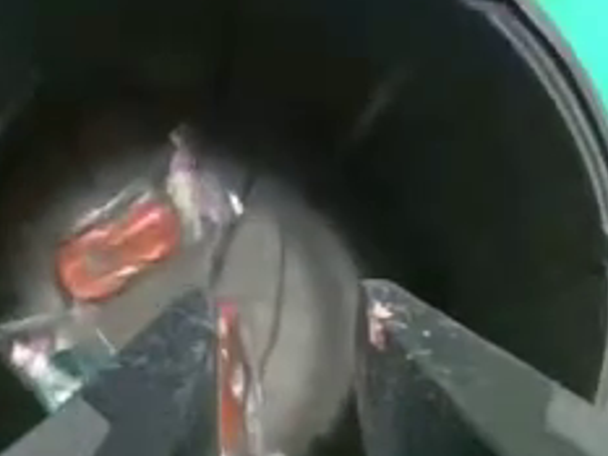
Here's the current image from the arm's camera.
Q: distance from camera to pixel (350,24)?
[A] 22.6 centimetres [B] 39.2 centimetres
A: A
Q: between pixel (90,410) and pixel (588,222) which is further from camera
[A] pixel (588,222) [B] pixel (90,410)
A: A
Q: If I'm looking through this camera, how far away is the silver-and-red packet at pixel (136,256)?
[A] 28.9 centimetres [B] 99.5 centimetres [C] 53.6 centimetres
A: A
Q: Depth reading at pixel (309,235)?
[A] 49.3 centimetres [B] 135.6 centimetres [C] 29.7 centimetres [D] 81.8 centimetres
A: C
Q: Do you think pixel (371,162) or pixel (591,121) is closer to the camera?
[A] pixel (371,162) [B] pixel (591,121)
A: B
